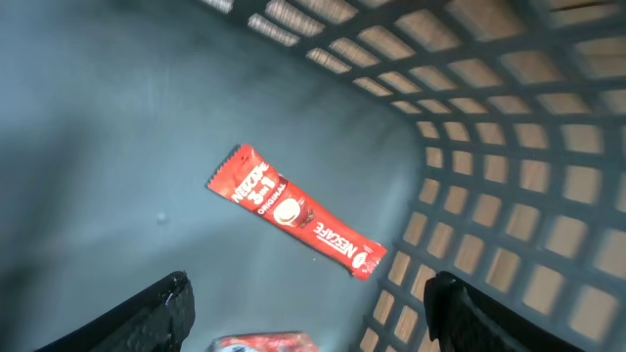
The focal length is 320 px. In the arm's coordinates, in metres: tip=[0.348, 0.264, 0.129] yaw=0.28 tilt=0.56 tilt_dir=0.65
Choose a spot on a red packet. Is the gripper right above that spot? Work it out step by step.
Red packet: pixel (246, 181)
Where the gripper would land: (218, 190)
Offset right in the picture ≈ 0.016 m
Offset up in the picture ≈ 0.005 m
Picture right, in the arm's axes = (cos(yaw), sin(yaw)) = (cos(0.28), sin(0.28)) = (0.961, 0.276)
Picture up, in the arm's axes = (-sin(yaw), cos(yaw)) = (-0.276, 0.961)
Move = offset right × picture right + offset up × picture up = 0.016 × (0.961, 0.276) + 0.005 × (-0.276, 0.961) = (0.014, 0.009) m
Goal = tip + move = (0.348, 0.264) + (0.014, 0.009) = (0.362, 0.273) m
Length of the move = √(0.014² + 0.009²) = 0.017 m
Lined up (within 0.02 m)? 0.017 < 0.02, so yes
